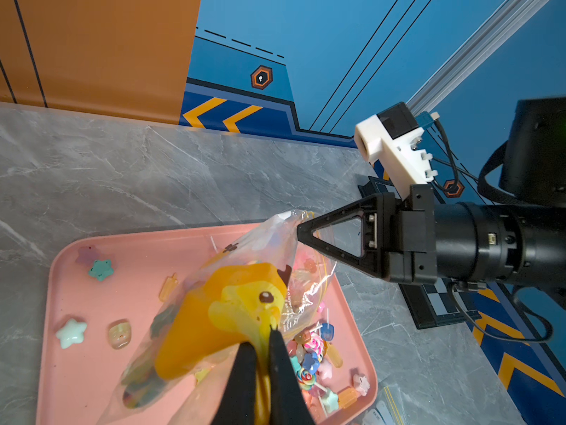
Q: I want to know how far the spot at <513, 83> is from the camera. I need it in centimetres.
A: 52.7 centimetres.
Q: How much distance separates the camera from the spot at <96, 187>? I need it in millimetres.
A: Its depth is about 305 millimetres.
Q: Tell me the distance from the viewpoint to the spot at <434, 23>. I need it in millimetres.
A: Roughly 489 millimetres from the viewpoint.
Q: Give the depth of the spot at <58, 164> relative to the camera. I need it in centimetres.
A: Its depth is about 29.4 centimetres.
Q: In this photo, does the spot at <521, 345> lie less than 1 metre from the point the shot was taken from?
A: yes
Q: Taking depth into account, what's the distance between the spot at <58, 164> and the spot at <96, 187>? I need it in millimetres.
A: The distance is about 55 millimetres.
